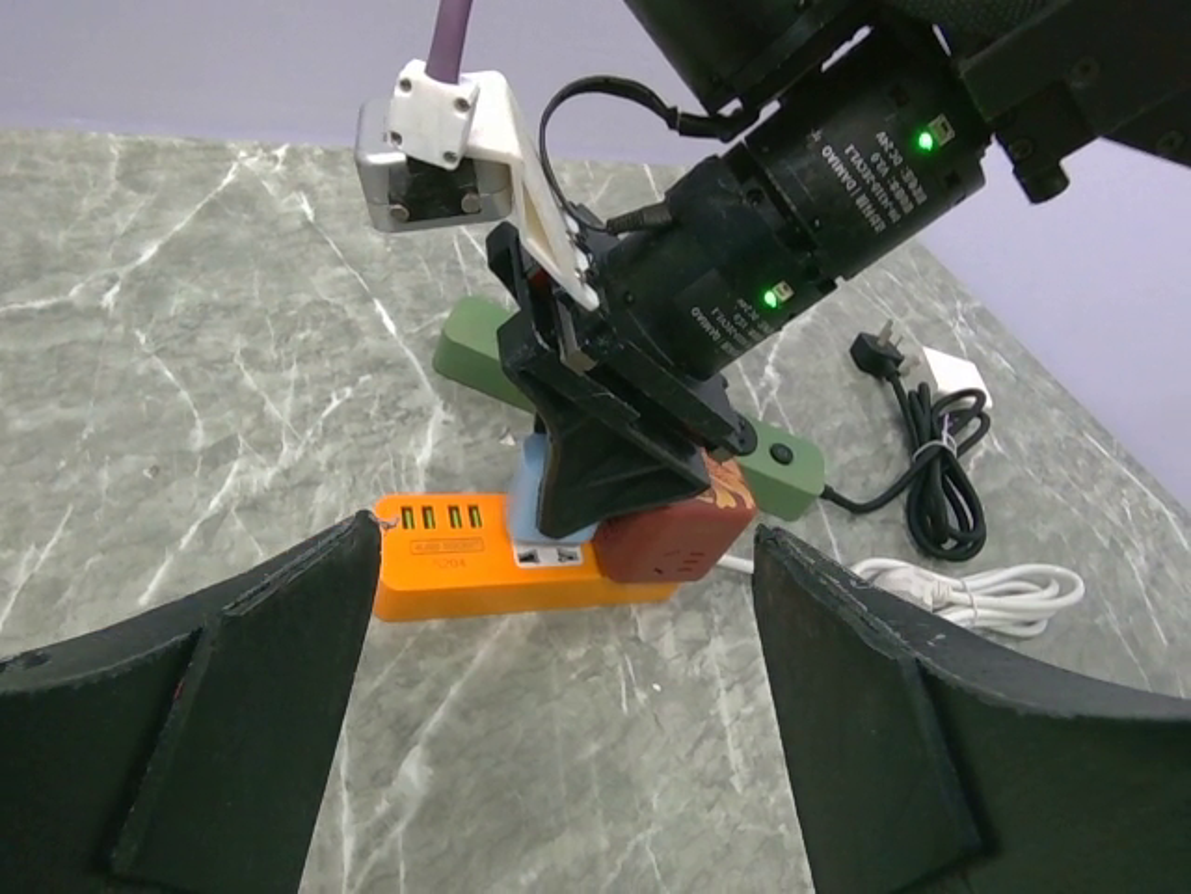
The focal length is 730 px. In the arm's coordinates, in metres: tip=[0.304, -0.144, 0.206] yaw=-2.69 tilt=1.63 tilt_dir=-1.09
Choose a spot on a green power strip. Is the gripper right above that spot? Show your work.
Green power strip: pixel (788, 488)
Where the gripper would land: (410, 815)
Gap right in the picture ≈ 0.187 m
Gap up in the picture ≈ 0.199 m
Picture right, in the arm's axes = (cos(yaw), sin(yaw)) = (cos(-2.69), sin(-2.69)) = (-0.900, -0.436)
Picture up, in the arm's axes = (-sin(yaw), cos(yaw)) = (0.436, -0.900)
Move = gap right × picture right + gap up × picture up = 0.187 × (-0.900, -0.436) + 0.199 × (0.436, -0.900) = (-0.082, -0.261) m
Goal = tip + move = (0.304, -0.144) + (-0.082, -0.261) = (0.222, -0.405) m
Length of the move = √((-0.082)² + (-0.261)²) = 0.274 m
Lined up (within 0.02 m)? 0.274 ≥ 0.02, so no
